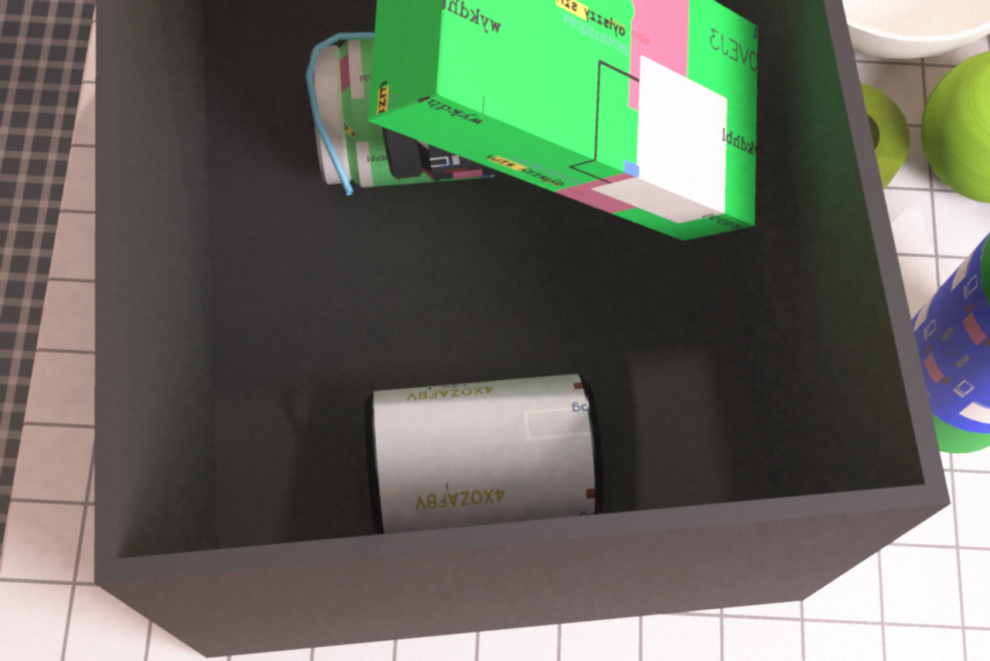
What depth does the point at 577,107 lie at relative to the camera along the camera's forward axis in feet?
1.660

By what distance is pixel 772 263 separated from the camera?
663mm

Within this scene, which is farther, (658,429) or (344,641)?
(658,429)

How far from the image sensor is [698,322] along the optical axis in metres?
0.734

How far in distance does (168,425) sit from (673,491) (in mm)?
265

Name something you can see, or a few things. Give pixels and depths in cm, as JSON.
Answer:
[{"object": "box", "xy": [583, 100], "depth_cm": 50.9}]

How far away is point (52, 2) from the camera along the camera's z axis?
1.650 m

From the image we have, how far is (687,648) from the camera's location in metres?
0.678

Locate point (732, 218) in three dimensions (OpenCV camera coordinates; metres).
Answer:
(0.100, -0.047, 0.571)

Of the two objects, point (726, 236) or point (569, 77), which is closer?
point (569, 77)

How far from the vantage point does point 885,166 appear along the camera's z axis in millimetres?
752

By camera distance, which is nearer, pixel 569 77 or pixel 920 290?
pixel 569 77

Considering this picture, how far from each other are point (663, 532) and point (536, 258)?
29.2 centimetres

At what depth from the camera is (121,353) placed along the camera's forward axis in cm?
50.0

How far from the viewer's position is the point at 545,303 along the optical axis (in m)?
0.736

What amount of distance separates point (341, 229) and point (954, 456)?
350mm

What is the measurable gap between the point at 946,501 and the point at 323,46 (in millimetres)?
387

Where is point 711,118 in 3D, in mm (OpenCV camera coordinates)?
(90, -88, 566)
